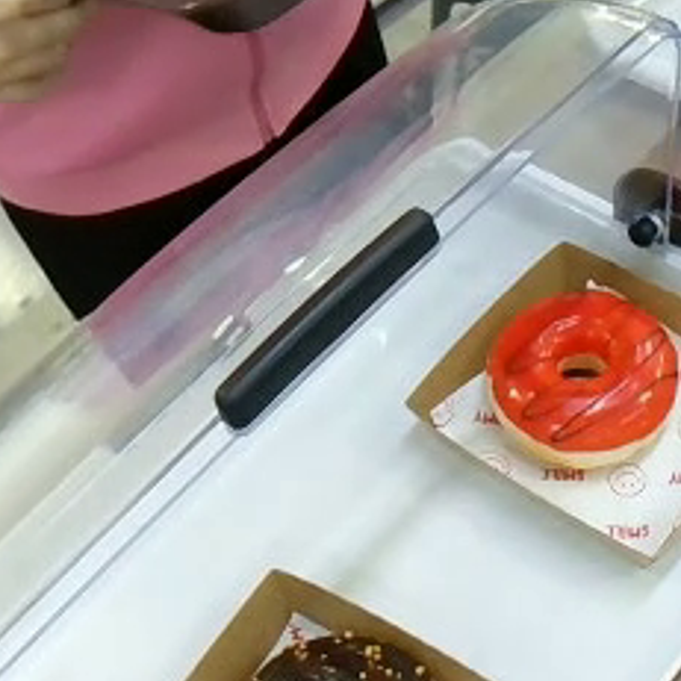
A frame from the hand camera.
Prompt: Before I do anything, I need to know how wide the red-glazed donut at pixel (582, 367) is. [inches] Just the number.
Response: 3.6

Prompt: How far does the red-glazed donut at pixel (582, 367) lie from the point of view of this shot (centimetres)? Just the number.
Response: 51.0

